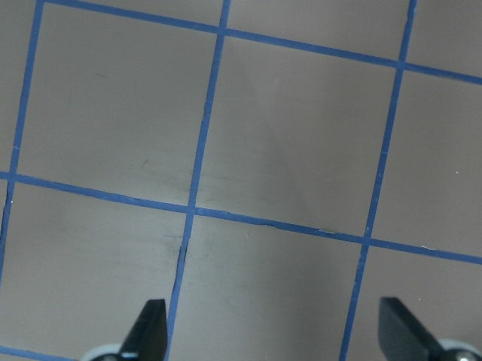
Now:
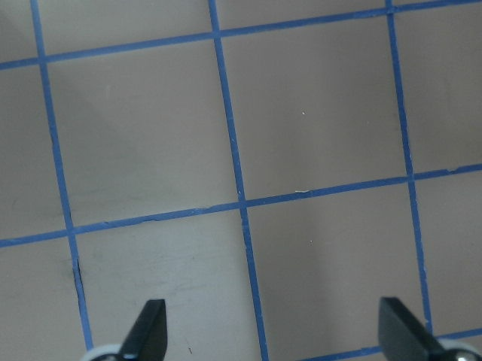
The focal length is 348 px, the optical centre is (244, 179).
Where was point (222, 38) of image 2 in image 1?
[405, 71]
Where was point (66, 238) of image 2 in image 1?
[184, 215]
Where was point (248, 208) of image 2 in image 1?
[370, 247]
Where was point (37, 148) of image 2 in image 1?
[186, 117]
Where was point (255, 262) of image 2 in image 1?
[358, 301]
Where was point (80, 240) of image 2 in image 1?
[197, 221]
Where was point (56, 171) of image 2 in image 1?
[197, 146]
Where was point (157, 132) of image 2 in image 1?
[308, 142]
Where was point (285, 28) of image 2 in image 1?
[470, 83]
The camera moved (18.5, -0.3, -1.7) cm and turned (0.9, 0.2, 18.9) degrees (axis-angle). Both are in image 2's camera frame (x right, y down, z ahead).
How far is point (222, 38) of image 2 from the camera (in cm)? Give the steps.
In image 1: (405, 71)
Lens distortion: small
Corrected for the turn = (405, 71) rotated by (-0.9, -0.2, -18.9) degrees = (360, 31)
Shift in x = 360 - 222 = 138 px
Pixels from centre = 360 - 244 = 116 px
Depth = (focal length * move right - pixels from centre * move ahead) / shift = (348 * 18.5 - 116 * (-1.7)) / 138 = (6438 - (-197.2)) / 138 = 6635.2 / 138 = 48.1 cm
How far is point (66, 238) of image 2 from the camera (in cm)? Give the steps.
In image 1: (184, 215)
Lens distortion: small
Corrected for the turn = (184, 215) rotated by (-0.9, -0.2, -18.9) degrees = (198, 238)
Shift in x = 198 - 66 = 132 px
Pixels from centre = 198 - 244 = -46 px
Depth = (focal length * move right - pixels from centre * move ahead) / shift = (348 * 18.5 - (-46) * (-1.7)) / 132 = (6438 - 78.2) / 132 = 6359.8 / 132 = 48.2 cm
